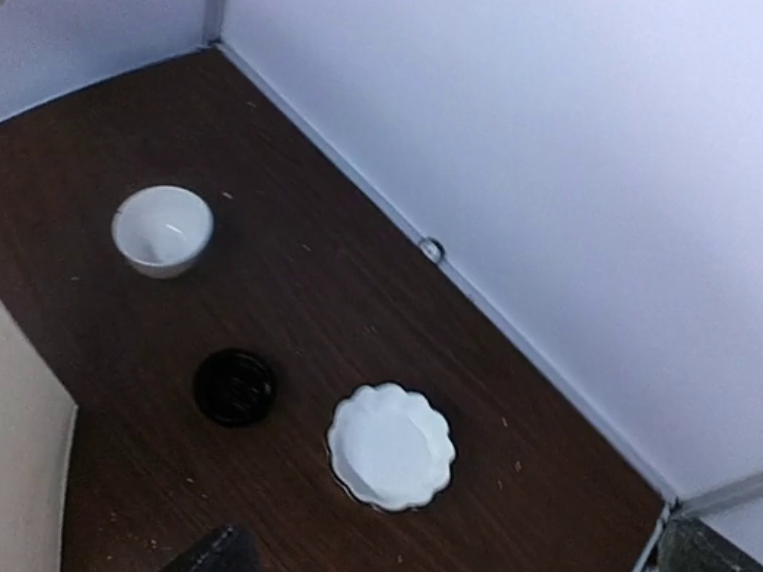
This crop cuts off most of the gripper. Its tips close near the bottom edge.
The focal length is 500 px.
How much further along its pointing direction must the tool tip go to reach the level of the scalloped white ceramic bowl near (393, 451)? 0.343 m
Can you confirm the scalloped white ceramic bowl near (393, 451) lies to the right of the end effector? no
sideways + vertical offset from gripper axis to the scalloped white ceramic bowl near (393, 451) 0.066 m left and 0.277 m down
